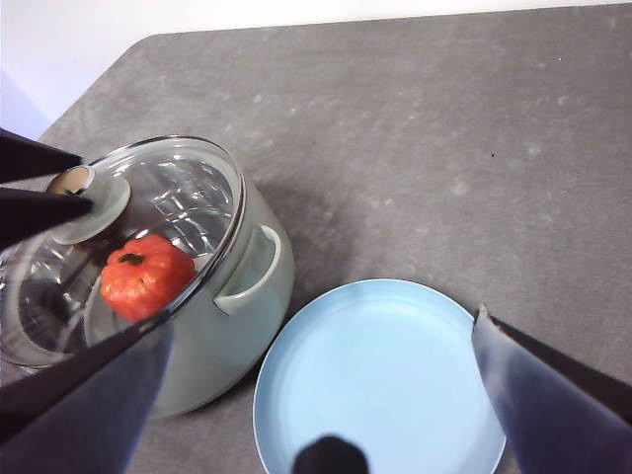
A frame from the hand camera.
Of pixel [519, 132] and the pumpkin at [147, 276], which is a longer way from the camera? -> Pixel [519, 132]
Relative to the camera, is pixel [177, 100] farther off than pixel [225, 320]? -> Yes
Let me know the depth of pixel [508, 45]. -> Roughly 0.587 m
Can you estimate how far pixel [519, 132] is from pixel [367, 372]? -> Roughly 0.311 m
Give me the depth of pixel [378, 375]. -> Roughly 0.378 m
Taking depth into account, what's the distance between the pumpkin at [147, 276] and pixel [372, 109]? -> Roughly 0.364 m
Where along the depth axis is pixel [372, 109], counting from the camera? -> Roughly 0.592 m
